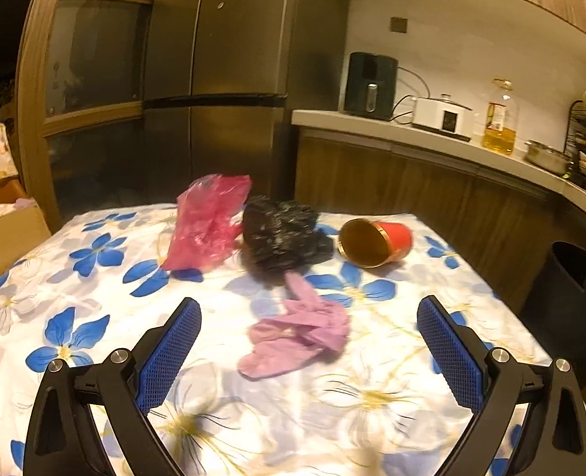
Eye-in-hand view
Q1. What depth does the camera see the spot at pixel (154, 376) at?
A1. 2.7 inches.

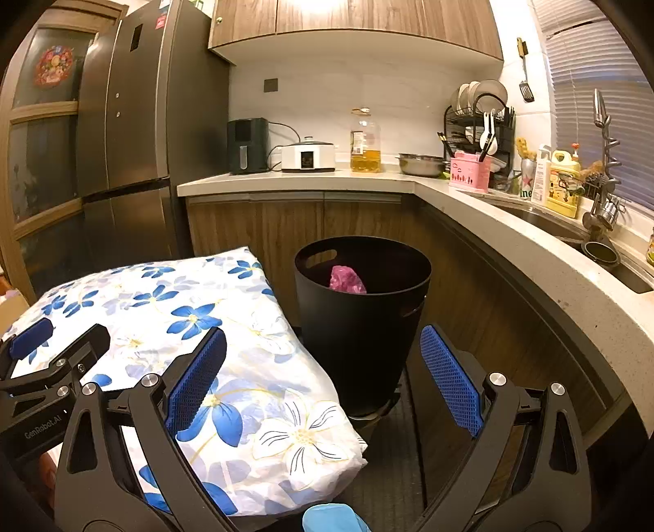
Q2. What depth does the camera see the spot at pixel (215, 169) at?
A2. 48.8 inches.

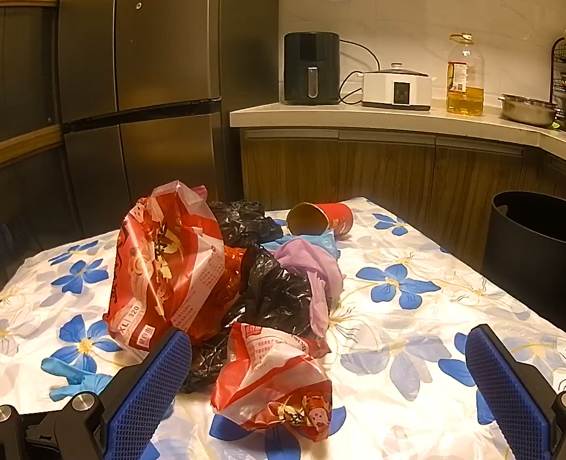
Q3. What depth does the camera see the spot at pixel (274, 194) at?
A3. 43.6 inches.

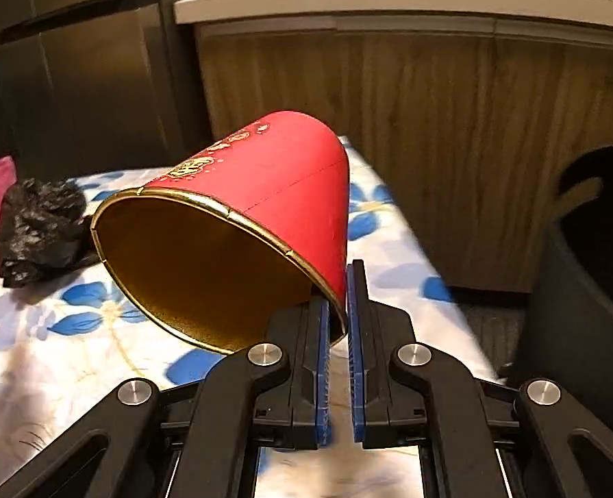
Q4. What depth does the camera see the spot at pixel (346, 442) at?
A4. 7.6 inches.

